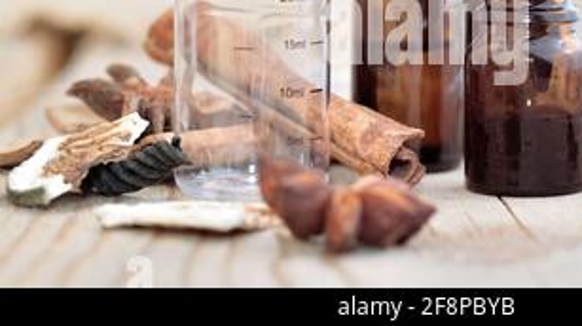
The dried spice pod at 137,171 is approximately 0.6 centimetres in width.
